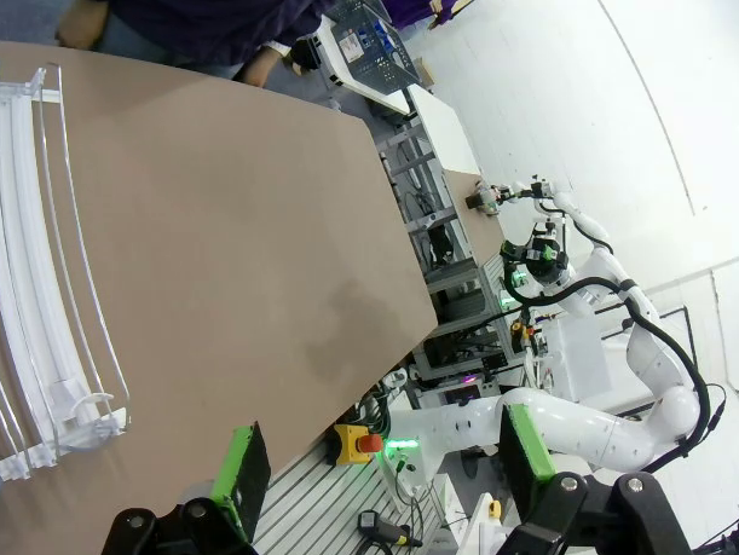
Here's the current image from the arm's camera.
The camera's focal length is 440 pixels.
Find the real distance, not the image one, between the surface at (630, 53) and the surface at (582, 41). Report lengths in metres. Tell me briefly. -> The distance is about 0.45m.
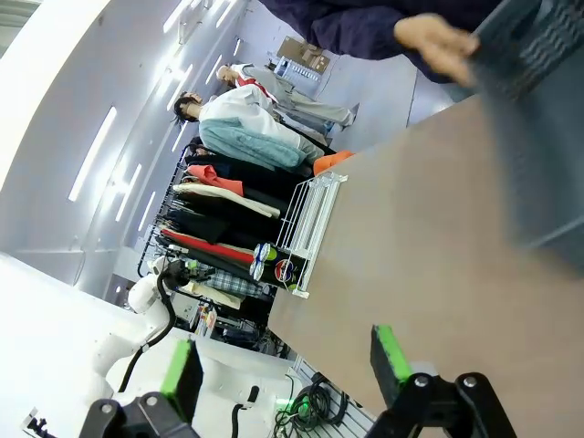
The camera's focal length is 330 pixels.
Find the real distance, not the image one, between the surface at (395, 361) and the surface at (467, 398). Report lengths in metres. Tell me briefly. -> The distance is about 0.03m.
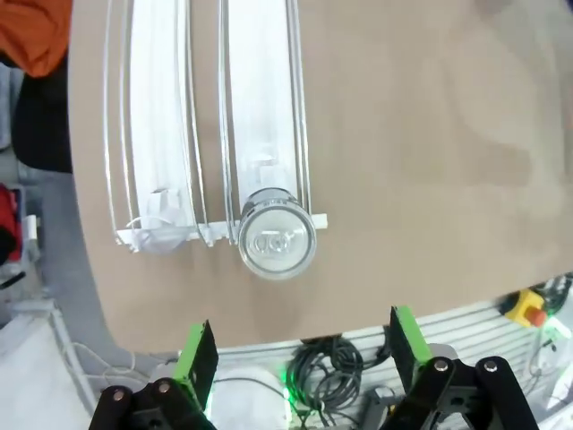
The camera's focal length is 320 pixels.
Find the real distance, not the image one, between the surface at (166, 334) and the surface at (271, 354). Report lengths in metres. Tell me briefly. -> The distance is about 0.23m.
